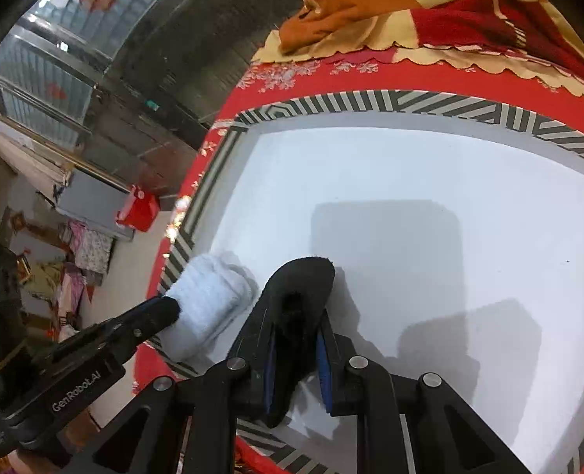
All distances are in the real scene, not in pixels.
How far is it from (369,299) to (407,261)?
0.101ft

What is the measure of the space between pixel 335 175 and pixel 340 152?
2.2 cm

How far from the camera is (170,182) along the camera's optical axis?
167.7 centimetres

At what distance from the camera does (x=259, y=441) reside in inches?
3.77

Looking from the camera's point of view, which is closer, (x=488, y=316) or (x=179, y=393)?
(x=179, y=393)

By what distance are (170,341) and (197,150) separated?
1087 mm

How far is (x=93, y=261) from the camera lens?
2.31 metres

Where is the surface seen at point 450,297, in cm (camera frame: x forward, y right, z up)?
(10.5, 8.5, -3.0)

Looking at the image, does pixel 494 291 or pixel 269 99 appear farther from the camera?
pixel 269 99

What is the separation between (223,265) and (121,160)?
190.8 cm

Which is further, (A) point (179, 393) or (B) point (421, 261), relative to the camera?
(B) point (421, 261)

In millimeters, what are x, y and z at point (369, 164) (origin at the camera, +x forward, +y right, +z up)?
(158, 54, 52)

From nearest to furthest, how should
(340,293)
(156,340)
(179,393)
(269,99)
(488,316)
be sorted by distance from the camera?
(179,393) < (488,316) < (340,293) < (156,340) < (269,99)

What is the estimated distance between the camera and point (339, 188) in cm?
16.4

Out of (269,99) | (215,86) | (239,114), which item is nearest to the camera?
(239,114)

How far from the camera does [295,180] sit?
0.19 m

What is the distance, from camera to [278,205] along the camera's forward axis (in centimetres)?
18.7

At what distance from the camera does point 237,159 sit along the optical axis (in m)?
0.22

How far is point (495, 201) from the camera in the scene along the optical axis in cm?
10.5

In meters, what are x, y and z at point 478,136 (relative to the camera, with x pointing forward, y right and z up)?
(0.118, 0.127, 0.072)

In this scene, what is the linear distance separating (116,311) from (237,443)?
8.959 feet

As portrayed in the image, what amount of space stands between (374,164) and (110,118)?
135.9 cm

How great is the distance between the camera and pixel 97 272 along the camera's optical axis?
8.053ft
